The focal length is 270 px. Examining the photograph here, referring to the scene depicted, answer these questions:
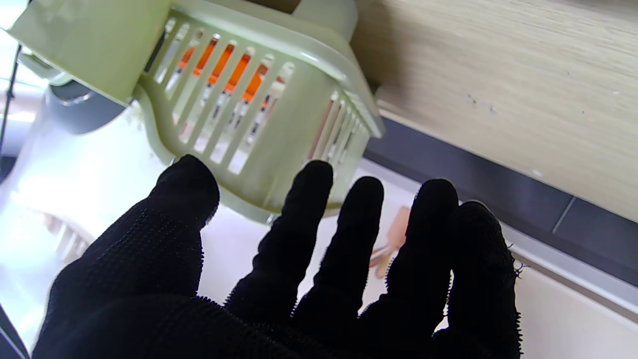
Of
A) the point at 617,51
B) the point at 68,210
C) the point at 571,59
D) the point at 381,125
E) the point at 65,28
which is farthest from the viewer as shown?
the point at 68,210

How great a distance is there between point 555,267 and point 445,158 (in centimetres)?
25.9

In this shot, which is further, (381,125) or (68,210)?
(68,210)

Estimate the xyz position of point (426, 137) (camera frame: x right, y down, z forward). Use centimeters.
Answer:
(23.5, -9.7, 55.2)

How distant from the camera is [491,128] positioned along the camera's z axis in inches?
13.59

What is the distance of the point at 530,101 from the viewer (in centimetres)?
23.9

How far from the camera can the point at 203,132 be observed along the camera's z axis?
23.4 centimetres

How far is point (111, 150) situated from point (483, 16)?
1.041 meters

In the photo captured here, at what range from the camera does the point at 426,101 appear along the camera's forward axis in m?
0.362

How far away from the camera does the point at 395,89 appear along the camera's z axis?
37.6 centimetres

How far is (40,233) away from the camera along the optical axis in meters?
0.967

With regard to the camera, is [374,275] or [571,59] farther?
[374,275]

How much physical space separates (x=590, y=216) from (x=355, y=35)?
48.5 cm

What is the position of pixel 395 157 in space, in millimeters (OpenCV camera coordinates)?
(184, -59, 593)

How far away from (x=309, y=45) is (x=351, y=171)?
23.7 centimetres

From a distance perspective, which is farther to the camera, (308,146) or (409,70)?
(409,70)

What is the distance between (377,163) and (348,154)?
0.913 ft

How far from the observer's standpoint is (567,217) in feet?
1.486

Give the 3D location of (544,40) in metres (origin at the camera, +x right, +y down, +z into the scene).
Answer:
(0.144, -0.089, 0.166)

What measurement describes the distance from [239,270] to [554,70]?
2.350 ft

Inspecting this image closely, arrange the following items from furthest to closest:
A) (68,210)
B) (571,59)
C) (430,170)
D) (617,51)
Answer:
(68,210)
(430,170)
(571,59)
(617,51)

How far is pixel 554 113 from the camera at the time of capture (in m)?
0.239

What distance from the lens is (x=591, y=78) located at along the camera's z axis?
17.6cm
